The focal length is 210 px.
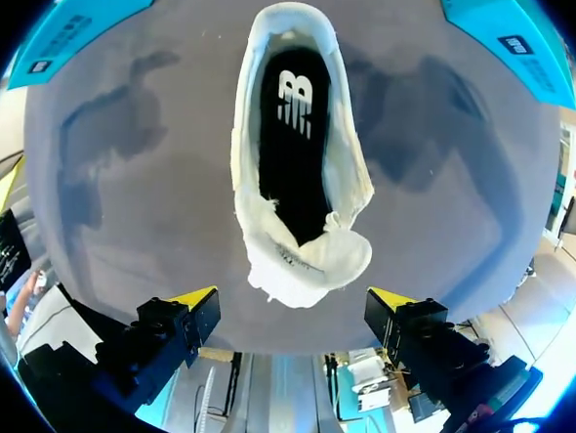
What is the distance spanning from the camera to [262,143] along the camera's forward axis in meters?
0.170

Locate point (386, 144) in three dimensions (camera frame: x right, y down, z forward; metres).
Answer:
(0.110, -0.081, 0.202)

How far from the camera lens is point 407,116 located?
0.613 ft

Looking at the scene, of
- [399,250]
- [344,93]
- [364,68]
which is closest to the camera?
[344,93]

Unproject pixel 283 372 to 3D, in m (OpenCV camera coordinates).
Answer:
(-0.019, 0.534, 0.555)

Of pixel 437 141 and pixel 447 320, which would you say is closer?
pixel 437 141

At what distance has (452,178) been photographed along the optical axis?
0.706 ft

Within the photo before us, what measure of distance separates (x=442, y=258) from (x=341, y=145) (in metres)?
0.294

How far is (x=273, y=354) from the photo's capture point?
0.376 meters

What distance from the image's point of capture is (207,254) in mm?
263

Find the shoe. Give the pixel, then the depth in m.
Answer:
(299, 170), 0.177 m

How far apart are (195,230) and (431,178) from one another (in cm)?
31.4

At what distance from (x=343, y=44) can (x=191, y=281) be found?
0.376 meters

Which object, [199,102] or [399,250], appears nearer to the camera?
[199,102]

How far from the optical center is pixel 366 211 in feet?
0.776

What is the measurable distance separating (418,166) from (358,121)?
3.76 inches

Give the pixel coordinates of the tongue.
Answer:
[309,261]

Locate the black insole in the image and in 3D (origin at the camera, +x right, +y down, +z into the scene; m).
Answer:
[293,142], at (0.004, -0.063, 0.167)

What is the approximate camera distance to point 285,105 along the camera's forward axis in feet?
0.503

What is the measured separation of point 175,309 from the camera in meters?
0.069
